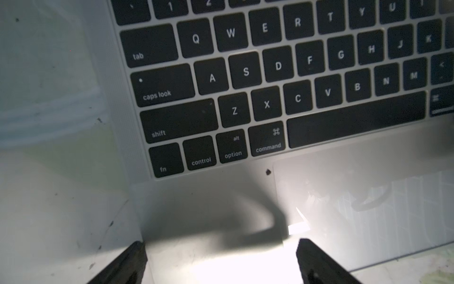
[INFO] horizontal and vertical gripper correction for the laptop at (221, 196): 0.0 inches to the left, 0.8 inches up.
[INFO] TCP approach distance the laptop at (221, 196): 0.5 inches.
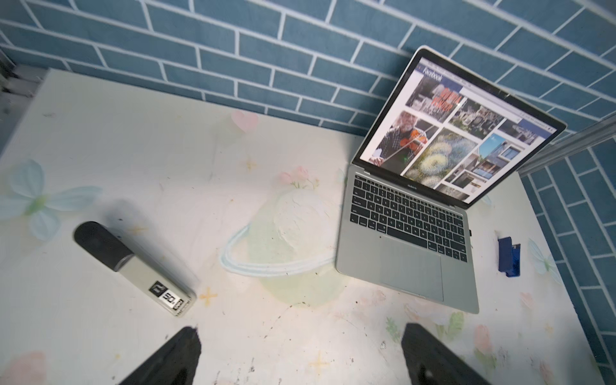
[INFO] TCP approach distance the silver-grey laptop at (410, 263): 10.2 inches.
